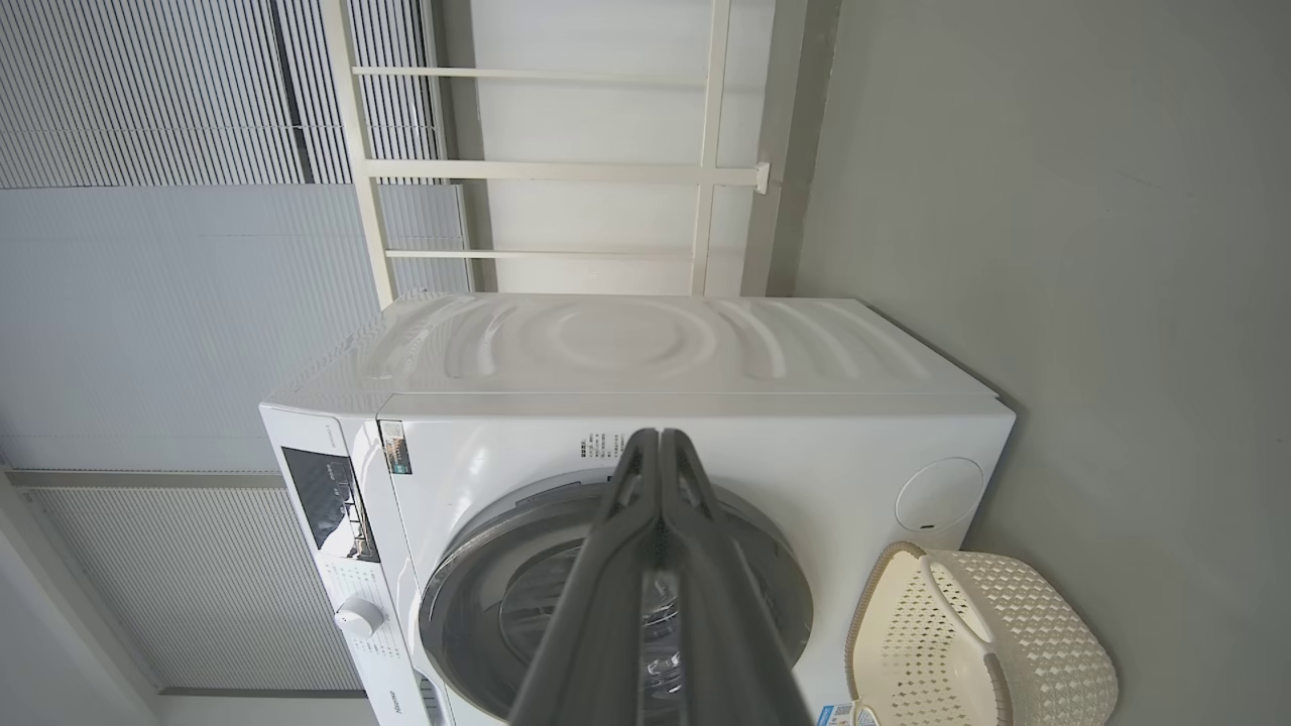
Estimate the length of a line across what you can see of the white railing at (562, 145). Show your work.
Real size ≈ 77.5 cm
Opposite edges: (347, 154), (717, 139)
Size in pixels = sqrt((717 - 347)^2 + (154 - 139)^2) = 370 px
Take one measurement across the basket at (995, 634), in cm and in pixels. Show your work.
Real size ≈ 25.7 cm
Opposite edges: (849, 634), (1091, 634)
Size in pixels = 1091 - 849 = 242 px
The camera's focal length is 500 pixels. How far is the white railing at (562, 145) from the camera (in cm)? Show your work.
Distance = focal length * real size / size in pixels = 500 * 77.5 / 370 = 104.7 cm
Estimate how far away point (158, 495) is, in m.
1.57
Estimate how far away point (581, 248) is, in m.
1.20
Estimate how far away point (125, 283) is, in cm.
126.7
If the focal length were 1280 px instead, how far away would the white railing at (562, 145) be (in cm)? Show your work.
Distance = focal length * real size / size in pixels = 1280 * 77.5 / 370 = 268.1 cm
